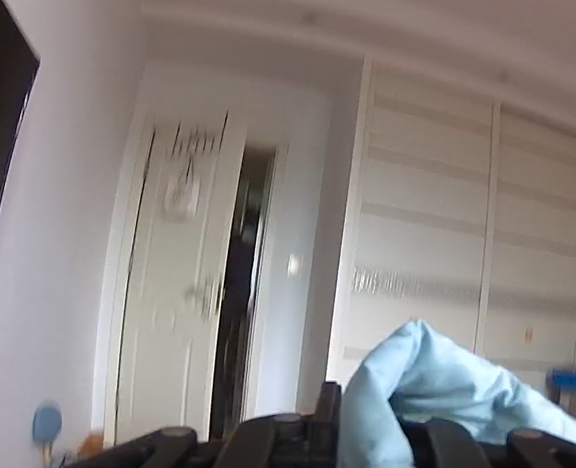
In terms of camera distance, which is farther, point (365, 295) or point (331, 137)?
point (331, 137)

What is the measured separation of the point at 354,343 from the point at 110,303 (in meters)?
1.324

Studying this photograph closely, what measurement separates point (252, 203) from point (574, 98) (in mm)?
2098

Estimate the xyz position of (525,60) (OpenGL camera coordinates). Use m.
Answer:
(1.331, 1.032, -2.602)

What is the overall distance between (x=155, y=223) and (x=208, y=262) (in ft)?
1.493

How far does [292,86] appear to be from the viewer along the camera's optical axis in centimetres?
301.2

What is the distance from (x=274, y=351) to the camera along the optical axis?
2772mm

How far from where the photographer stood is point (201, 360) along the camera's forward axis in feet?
7.760

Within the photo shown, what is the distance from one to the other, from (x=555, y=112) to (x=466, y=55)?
0.826 metres

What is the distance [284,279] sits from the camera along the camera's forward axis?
2849mm

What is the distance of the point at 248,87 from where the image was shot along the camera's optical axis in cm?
295.9

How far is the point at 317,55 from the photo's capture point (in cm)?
273.4

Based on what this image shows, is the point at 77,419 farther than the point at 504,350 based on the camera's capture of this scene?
No

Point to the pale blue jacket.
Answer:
[428, 384]

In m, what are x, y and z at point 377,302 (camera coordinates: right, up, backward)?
(0.453, -0.347, -2.553)

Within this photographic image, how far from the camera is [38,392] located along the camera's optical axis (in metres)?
1.621

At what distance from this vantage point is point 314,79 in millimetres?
2970

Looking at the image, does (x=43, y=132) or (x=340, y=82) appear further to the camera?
(x=340, y=82)
